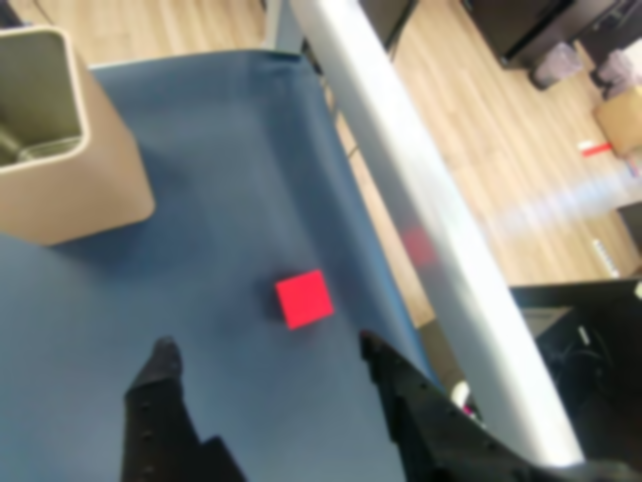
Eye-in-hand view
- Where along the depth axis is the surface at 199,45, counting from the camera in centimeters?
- 94.0 cm
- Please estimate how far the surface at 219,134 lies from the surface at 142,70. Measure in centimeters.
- 7.4 cm
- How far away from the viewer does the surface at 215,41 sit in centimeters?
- 95.8 cm
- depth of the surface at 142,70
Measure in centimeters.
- 19.4 cm
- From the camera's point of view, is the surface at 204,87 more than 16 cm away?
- Yes
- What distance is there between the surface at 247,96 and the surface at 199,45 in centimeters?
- 102.7 cm
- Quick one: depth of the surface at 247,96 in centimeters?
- 21.8 cm
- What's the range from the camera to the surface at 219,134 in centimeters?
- 20.7 cm
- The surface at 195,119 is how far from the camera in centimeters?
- 20.4 cm
